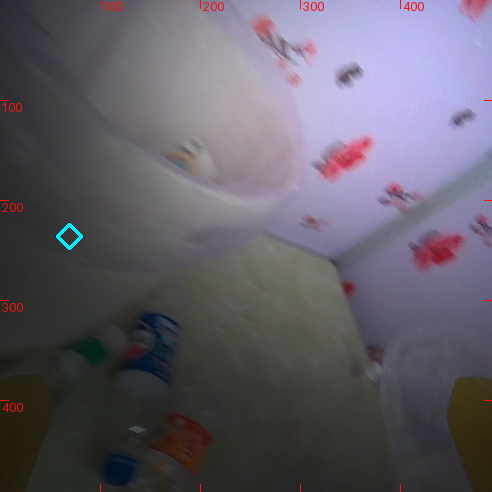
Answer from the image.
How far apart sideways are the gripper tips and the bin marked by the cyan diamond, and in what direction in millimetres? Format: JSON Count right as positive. {"right_mm": -102}
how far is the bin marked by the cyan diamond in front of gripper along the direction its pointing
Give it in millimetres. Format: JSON {"estimate_mm": 131}
